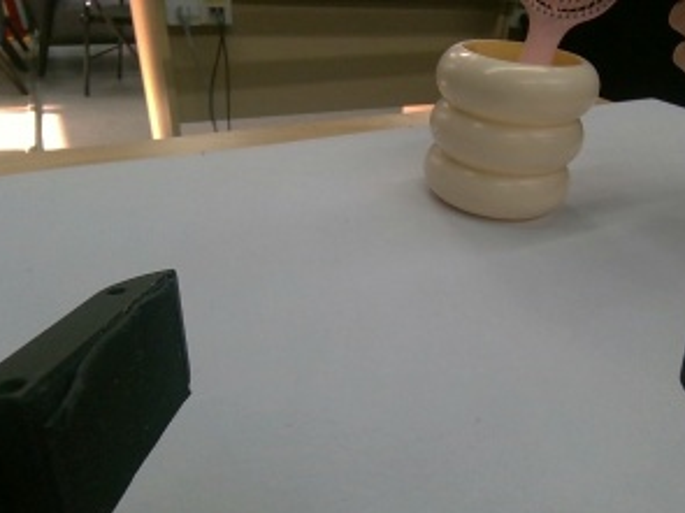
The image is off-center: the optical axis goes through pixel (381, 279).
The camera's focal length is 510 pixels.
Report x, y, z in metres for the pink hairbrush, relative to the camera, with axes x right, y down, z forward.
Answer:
[0.104, -0.152, 0.314]
